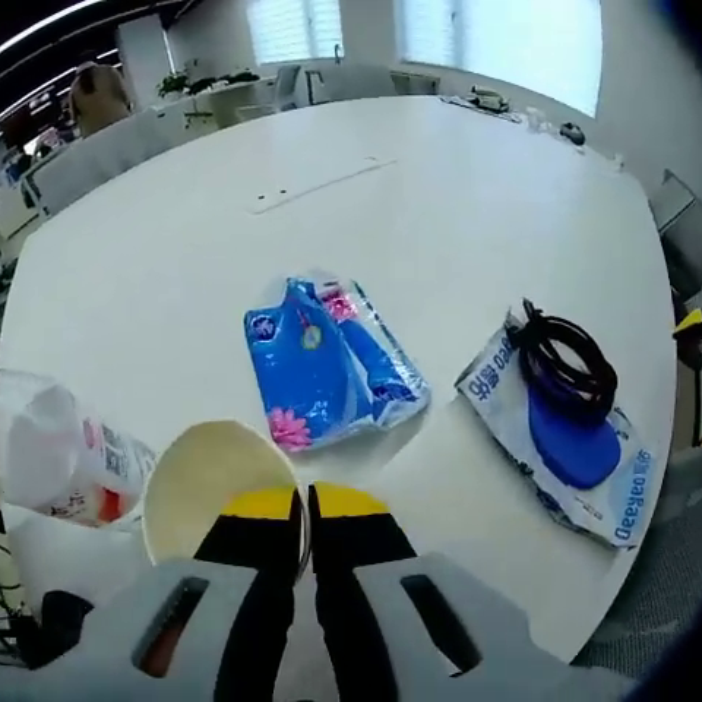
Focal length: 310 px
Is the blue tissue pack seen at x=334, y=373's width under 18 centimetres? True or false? true
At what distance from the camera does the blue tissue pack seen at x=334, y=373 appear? approximately 20.4 centimetres
